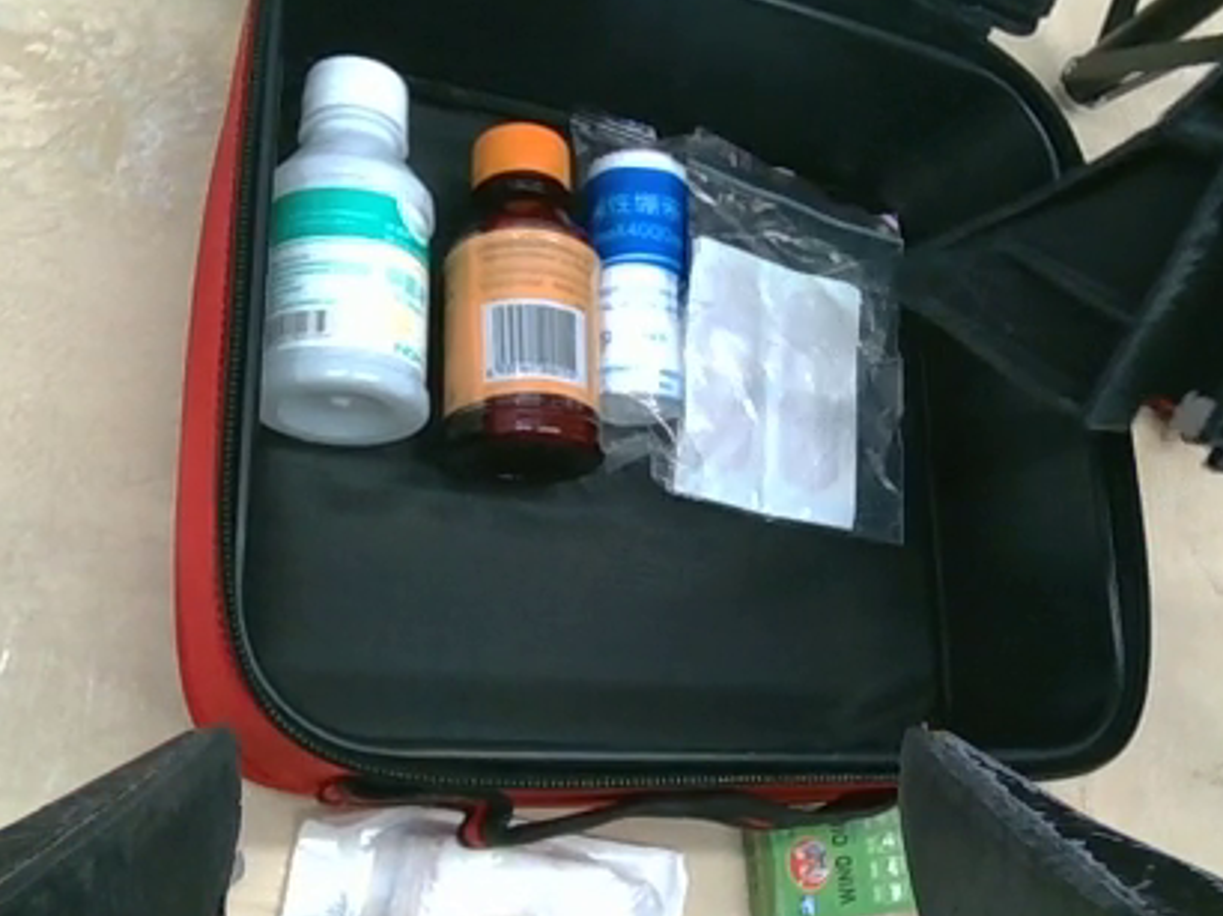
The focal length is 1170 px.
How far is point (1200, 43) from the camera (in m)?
0.414
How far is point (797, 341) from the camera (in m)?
0.389
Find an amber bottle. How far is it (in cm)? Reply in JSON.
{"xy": [520, 296], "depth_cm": 30.6}
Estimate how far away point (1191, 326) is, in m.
0.240
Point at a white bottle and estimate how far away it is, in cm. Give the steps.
Position in the image: (344, 249)
Edges: (341, 446), (354, 58)
Size in pixels = sqrt((354 - 341)^2 + (446 - 58)^2) = 388 px
Real size: about 10.4 cm
Depth = focal length * real size / size in pixels = 1170 * 10.4 / 388 = 31.4 cm
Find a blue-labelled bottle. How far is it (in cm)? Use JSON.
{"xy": [633, 281], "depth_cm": 33.8}
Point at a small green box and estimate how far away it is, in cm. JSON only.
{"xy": [833, 869], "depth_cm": 34.9}
